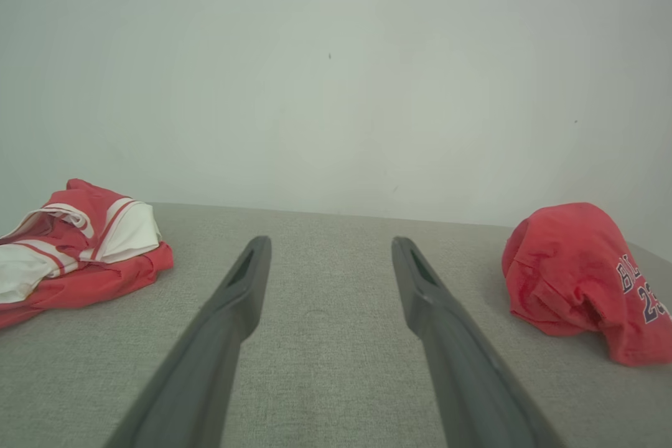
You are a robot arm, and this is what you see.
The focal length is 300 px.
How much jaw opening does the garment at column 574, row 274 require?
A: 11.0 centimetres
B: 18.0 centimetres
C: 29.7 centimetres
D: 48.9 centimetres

A

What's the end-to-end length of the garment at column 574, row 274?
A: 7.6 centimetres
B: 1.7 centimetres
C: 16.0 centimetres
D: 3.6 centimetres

C

